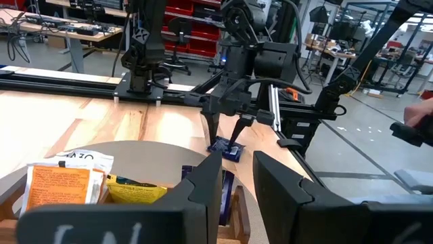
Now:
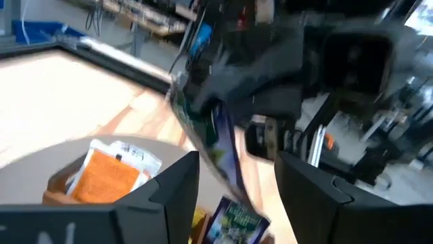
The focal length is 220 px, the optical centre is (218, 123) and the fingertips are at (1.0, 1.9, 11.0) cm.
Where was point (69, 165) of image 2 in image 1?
[8, 190]
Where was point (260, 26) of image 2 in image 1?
out of view
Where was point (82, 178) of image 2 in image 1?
[31, 197]
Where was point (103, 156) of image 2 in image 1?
[46, 169]
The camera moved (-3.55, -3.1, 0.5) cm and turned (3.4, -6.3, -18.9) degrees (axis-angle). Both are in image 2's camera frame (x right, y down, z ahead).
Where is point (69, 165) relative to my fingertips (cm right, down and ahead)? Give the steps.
Same point in image 1: (8, 190)
Lens distortion: small
With the camera's turn undone = (8, 190) rotated by (-3.4, 6.3, 18.9) degrees = (37, 135)
Shift in x = 37 - 69 = -32 px
Pixels from centre = 37 - 218 = -181 px
Depth = (focal length · move right - pixels from centre · move ahead) / shift = (220 · (-3.55) - (-181) · 0.5) / (-32) = (-781 - (-90.5)) / (-32) = -690.5 / (-32) = 21.6 cm
Right of the camera ≈ -14.8 cm
Down from the camera ≈ 4.1 cm
From the fingertips = (right, down, depth) - fingertips = (-14.8, 4.1, 21.6) - (1.0, 1.9, 11.0) = (-15.8, 2.2, 10.6) cm
Would closing now pinch that exact spot? no
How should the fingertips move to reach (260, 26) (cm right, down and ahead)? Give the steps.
Same point in image 1: out of view, so can't triangulate
Depth ≈ 14.2 cm
Right of the camera ≈ 2.8 cm
Down from the camera ≈ -6.4 cm
From the fingertips = (right, down, depth) - fingertips = (2.8, -6.4, 14.2) - (1.0, 1.9, 11.0) = (1.8, -8.3, 3.2) cm
Would closing now pinch that exact spot? no
